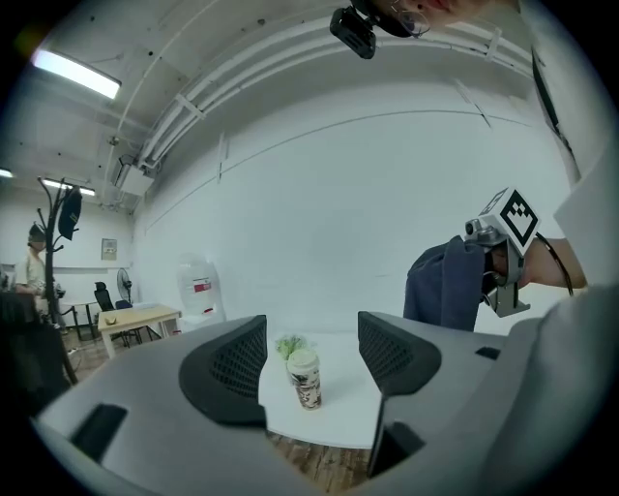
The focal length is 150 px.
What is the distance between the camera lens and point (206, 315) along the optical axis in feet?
3.222

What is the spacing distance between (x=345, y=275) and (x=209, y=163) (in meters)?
1.833

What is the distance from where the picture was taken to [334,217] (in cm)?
86.8

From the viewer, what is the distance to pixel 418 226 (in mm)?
714

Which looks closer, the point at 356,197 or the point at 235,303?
the point at 356,197

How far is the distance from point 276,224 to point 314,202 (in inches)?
12.04

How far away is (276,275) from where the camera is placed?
38.11 inches

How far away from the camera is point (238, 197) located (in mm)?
1128

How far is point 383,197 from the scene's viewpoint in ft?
2.570

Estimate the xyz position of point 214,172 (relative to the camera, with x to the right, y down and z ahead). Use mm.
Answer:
(-1033, -765, 1277)

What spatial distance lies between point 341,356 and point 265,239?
2.783 feet

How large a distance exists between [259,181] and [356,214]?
787 millimetres

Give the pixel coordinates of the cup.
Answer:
(305, 378)

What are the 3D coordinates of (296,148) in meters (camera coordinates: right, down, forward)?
(-0.120, -0.735, 0.987)

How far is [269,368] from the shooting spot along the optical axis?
0.525m

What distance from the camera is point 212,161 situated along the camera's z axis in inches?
51.87

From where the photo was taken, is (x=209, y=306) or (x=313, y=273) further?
(x=209, y=306)

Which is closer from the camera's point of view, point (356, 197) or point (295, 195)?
point (356, 197)
